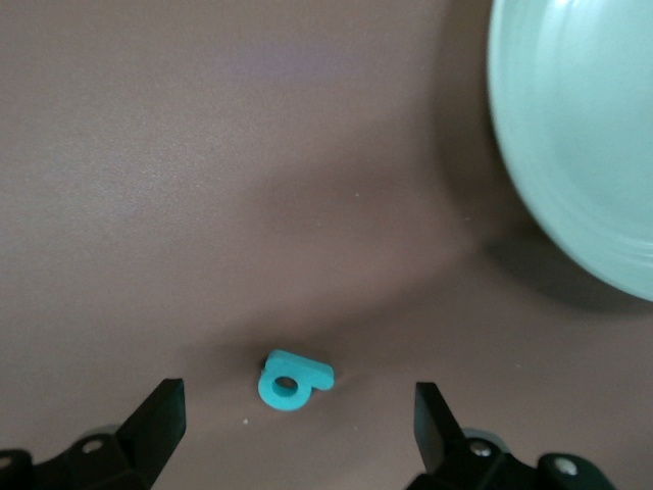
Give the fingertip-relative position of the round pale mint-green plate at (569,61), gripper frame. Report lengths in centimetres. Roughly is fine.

right 11 cm / up 13 cm / forward 0 cm

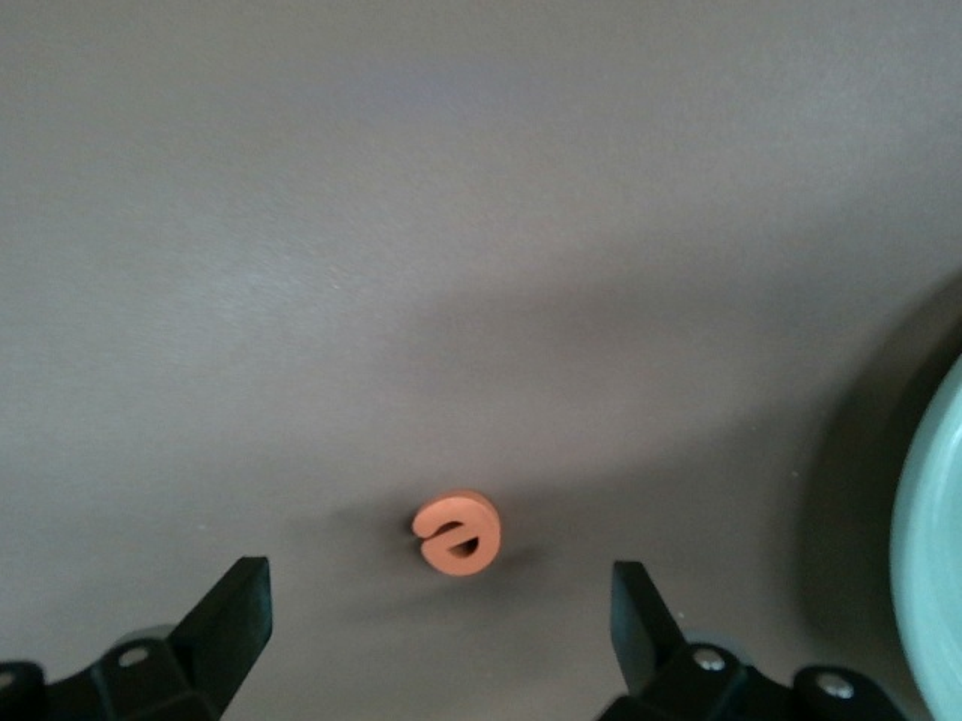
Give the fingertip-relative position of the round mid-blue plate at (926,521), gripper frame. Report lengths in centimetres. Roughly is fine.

right 12 cm / up 2 cm / back 2 cm

